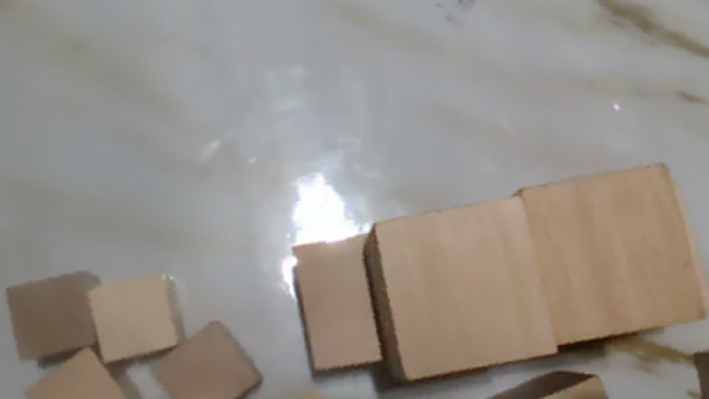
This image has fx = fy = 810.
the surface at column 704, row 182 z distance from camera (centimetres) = 36.4
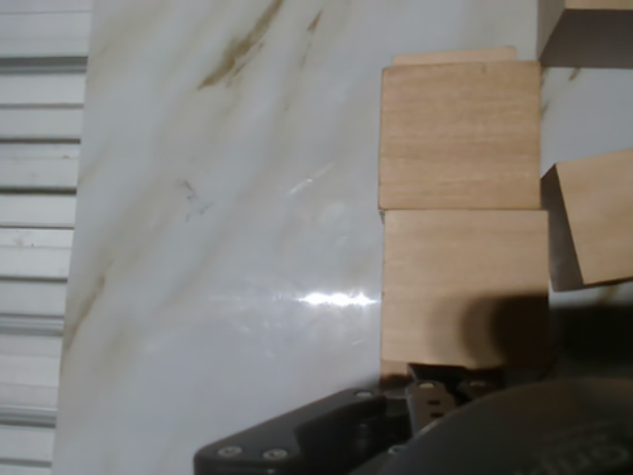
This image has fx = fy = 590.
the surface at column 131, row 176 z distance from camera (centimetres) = 30.9
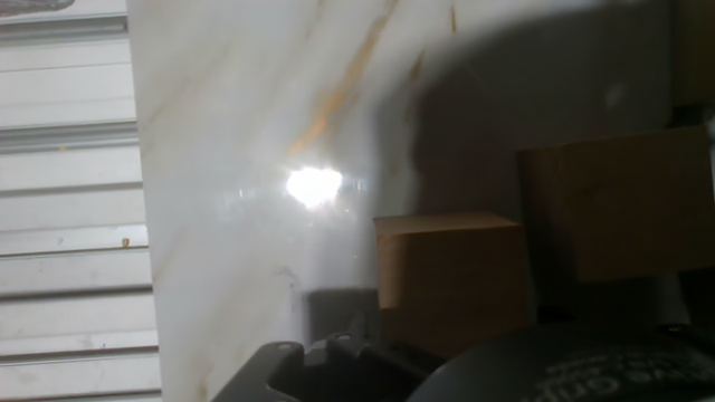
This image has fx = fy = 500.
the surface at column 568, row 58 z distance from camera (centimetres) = 21.7
